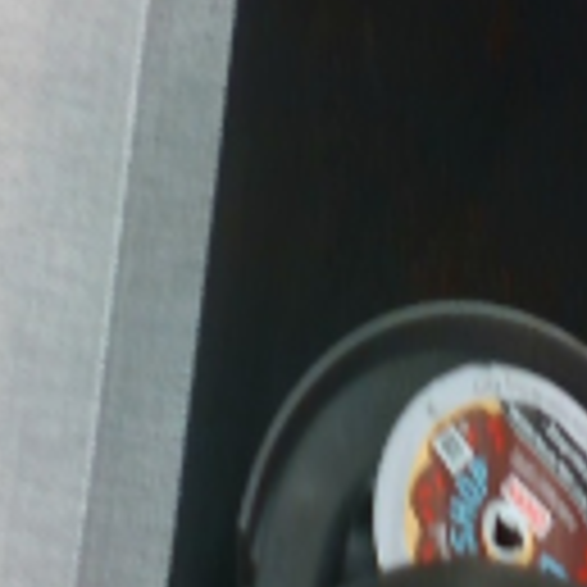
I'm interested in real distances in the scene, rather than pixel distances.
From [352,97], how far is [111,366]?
140 millimetres

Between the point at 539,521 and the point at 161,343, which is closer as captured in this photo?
the point at 539,521

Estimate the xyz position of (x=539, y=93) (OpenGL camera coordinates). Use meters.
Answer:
(0.114, 0.062, -0.519)

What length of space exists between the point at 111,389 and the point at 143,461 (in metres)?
0.027

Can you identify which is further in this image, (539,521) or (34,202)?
(34,202)

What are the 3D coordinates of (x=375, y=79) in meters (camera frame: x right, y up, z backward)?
(0.039, 0.067, -0.525)

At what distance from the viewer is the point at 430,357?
249 mm

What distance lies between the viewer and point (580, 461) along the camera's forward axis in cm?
21.7

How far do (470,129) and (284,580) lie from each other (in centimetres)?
31.6

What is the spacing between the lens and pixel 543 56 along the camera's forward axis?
1.709 feet

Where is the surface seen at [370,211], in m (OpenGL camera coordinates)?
(0.036, 0.025, -0.517)

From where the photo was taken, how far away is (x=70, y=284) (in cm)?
52.4

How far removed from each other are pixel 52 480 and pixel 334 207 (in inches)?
6.05

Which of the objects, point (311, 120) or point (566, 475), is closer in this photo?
point (566, 475)

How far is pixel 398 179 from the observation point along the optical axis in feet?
1.701

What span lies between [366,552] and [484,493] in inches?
1.04

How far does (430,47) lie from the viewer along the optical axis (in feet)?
1.722

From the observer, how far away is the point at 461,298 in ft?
1.674

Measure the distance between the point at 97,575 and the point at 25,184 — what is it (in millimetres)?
127

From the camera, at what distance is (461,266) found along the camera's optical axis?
1.680 feet

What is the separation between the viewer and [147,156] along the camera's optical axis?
52.8 centimetres
